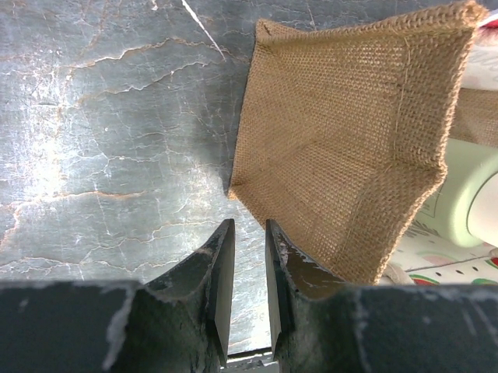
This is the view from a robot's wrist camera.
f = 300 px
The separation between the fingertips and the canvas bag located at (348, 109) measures 7.6 centimeters.
